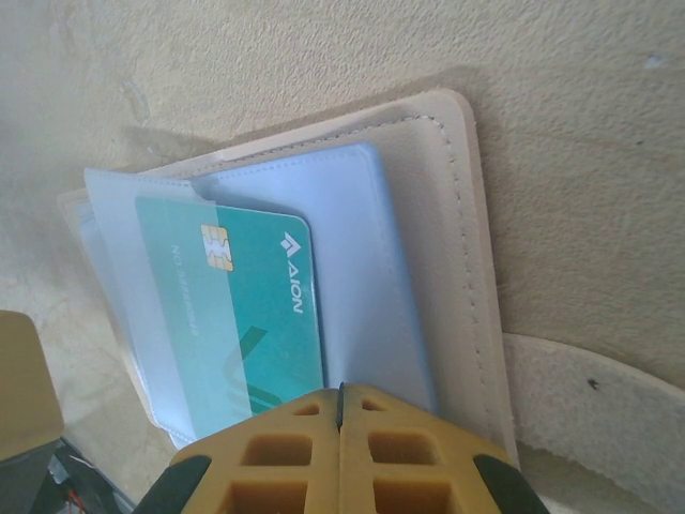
> Could you estimate how far the spot at pixel (269, 200) is from the camera? Answer in a sentence.
Along the camera's viewing axis, the spot at pixel (269, 200) is 0.088 meters out.
> Which is the more distant of the spot at pixel (623, 206) and the teal credit card at (241, 311)? Answer in a sentence.
Ranking the spot at pixel (623, 206) and the teal credit card at (241, 311) by depth, the farther comes out as the teal credit card at (241, 311).
> Which object lies further away from the lens, the spot at pixel (500, 171) or the spot at pixel (182, 24)? Answer in a sentence.
Looking at the spot at pixel (500, 171) and the spot at pixel (182, 24), the one further back is the spot at pixel (182, 24).
> How far does the spot at pixel (624, 447) lie from the point of view of this shot? Answer in a sentence.
In this image, the depth of the spot at pixel (624, 447) is roughly 0.066 meters.
> Find the depth of the spot at pixel (375, 427). Answer in a sentence.
From where the picture was taken, the spot at pixel (375, 427) is about 0.072 meters away.
> depth from camera for the spot at pixel (453, 447)
Answer in a sentence.
The depth at the spot at pixel (453, 447) is 0.066 meters.
